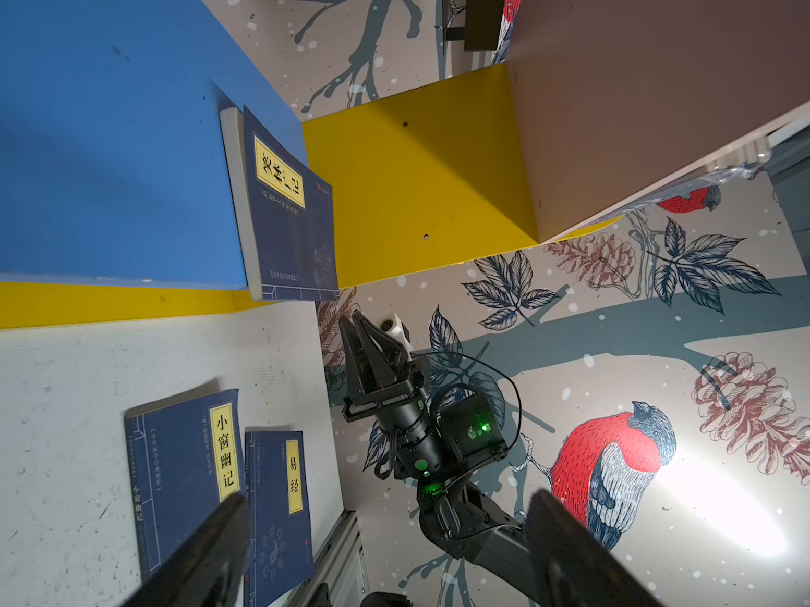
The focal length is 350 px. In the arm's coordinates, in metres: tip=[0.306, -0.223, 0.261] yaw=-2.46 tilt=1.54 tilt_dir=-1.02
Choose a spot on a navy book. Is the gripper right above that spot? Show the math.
Navy book: pixel (181, 433)
Spot straight below the gripper: (41, 565)
Gap right in the picture: about 0.132 m
Gap up in the picture: about 0.168 m
Picture right, in the arm's axes = (cos(yaw), sin(yaw)) = (cos(-2.46), sin(-2.46)) = (-0.777, -0.630)
Picture up, in the arm's axes = (-sin(yaw), cos(yaw)) = (0.630, -0.777)
Move = gap right * picture right + gap up * picture up = 0.132 * (-0.777, -0.630) + 0.168 * (0.630, -0.777) = (0.003, -0.214) m
New position = tip + move = (0.306, -0.223) + (0.003, -0.214) = (0.309, -0.437) m
Length of the move = sqrt(0.003^2 + (-0.214)^2) = 0.214 m
Lined up (within 0.02 m)? 0.214 >= 0.02, so no
